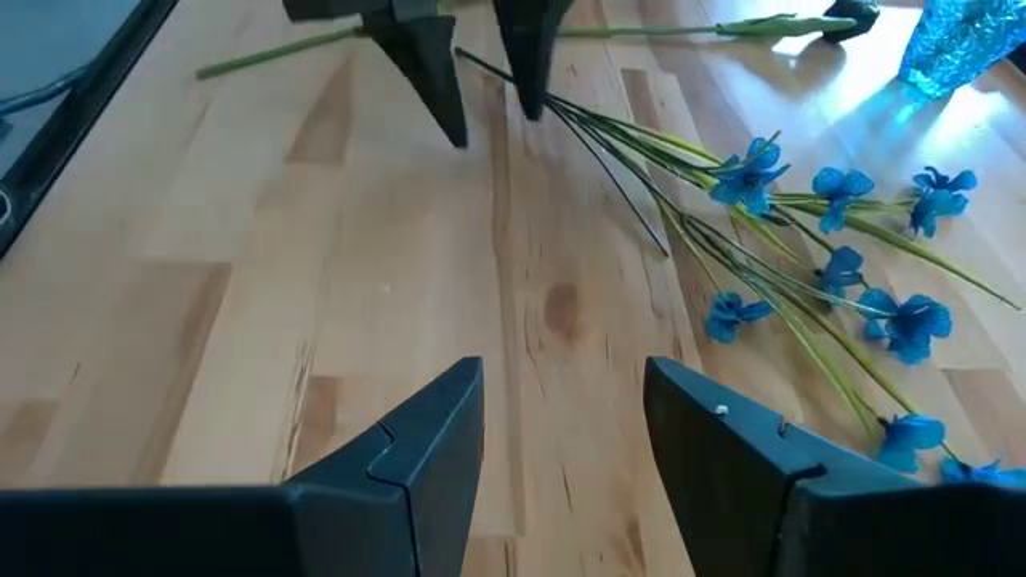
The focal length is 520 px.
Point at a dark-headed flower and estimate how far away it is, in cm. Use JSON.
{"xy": [917, 322], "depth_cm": 25.2}
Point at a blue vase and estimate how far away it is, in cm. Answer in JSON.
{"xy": [970, 31], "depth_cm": 39.8}
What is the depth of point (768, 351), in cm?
25.8
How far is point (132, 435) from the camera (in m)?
0.192
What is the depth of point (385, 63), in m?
0.351
